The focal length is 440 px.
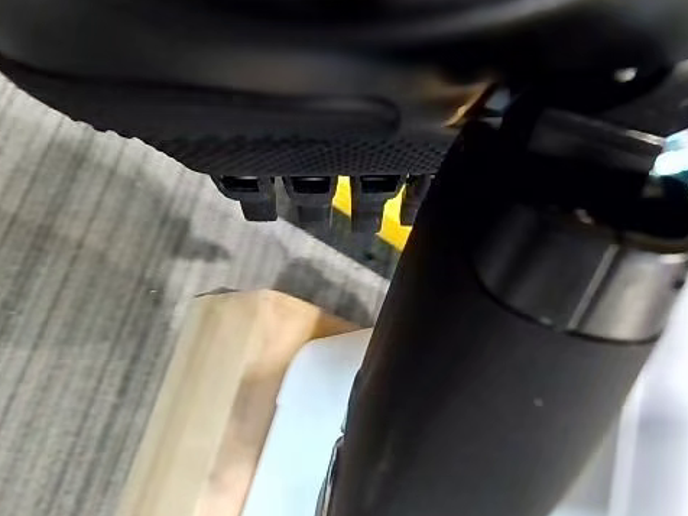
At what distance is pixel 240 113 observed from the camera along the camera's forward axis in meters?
0.06

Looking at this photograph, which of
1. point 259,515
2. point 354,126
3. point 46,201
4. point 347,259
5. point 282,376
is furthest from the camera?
point 347,259

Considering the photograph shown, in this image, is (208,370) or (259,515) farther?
(208,370)

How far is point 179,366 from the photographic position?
0.49 m

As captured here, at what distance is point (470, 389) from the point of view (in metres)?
0.07

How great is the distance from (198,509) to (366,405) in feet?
1.15

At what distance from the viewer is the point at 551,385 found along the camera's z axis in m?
0.06

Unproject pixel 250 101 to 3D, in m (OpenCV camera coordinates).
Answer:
(-0.013, -0.022, 0.061)

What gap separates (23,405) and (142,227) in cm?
21.2

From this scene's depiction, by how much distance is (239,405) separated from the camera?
38.1 centimetres

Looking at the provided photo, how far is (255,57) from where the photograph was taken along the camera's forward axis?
0.179 feet

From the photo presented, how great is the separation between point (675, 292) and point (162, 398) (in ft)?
1.71

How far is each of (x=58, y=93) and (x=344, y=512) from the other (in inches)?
3.63

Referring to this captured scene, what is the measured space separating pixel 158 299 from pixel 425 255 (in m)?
0.50

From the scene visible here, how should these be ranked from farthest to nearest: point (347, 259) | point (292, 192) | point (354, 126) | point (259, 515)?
point (347, 259) > point (259, 515) > point (292, 192) > point (354, 126)

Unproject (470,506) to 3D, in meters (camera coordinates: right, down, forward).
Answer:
(0.023, 0.045, 0.079)

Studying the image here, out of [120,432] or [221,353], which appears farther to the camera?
[120,432]

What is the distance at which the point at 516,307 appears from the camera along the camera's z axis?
6.0 cm

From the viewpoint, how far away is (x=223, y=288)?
0.55 m

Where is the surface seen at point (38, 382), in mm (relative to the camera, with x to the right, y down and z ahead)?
(-309, 125, 445)

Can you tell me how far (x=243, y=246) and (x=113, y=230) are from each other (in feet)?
0.49

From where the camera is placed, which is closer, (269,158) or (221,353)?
(269,158)

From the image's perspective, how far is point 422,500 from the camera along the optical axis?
0.266 feet
